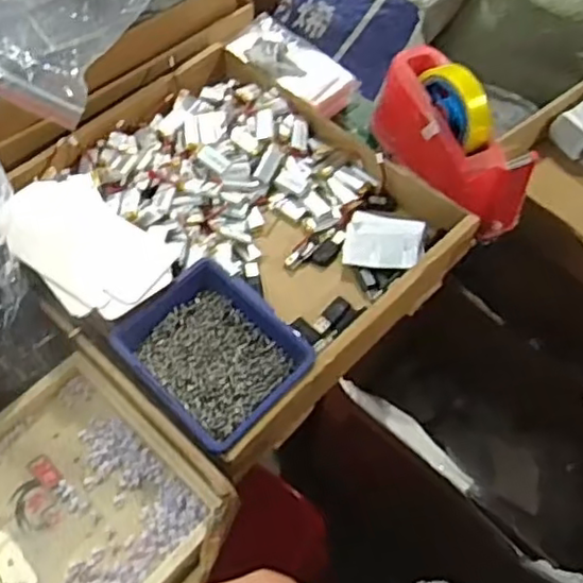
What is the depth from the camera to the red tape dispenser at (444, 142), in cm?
72.7
